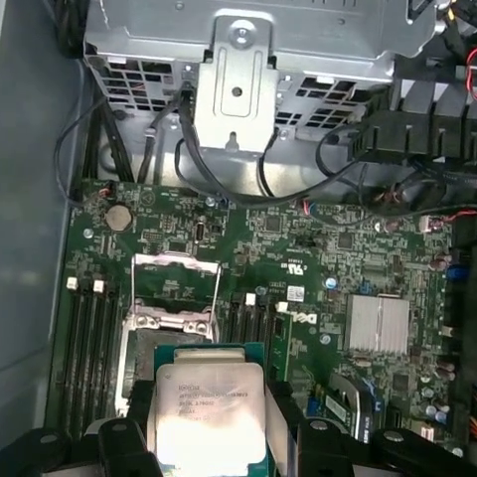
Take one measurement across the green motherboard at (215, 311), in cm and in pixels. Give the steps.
Physical span ~ 30.0 cm
Edges: (60, 307), (441, 318)
Span in the image = sqrt((441 - 60)**2 + (318 - 307)**2) = 381 px
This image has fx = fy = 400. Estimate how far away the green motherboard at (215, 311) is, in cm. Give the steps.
Depth = focal length * physical span / span in the image = 400 * 30.0 / 381 = 31.5 cm
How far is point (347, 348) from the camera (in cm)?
30.0
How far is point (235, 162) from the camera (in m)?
0.33
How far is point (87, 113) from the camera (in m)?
0.30
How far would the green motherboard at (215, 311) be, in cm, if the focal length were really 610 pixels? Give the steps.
Depth = focal length * physical span / span in the image = 610 * 30.0 / 381 = 48.0 cm
